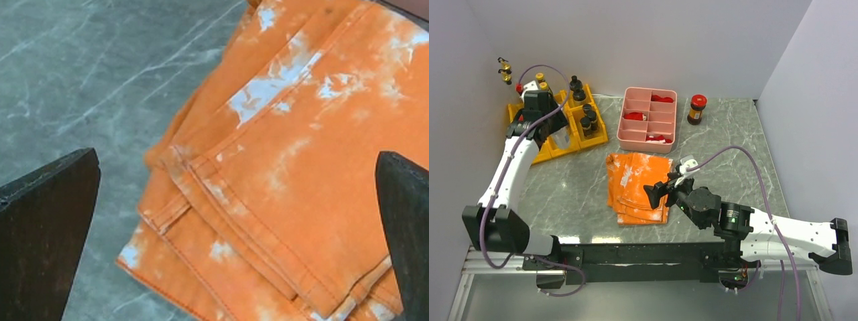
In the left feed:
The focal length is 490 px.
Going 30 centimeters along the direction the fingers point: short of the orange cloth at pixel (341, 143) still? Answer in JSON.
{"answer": false}
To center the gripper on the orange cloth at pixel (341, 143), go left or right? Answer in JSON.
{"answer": "right"}
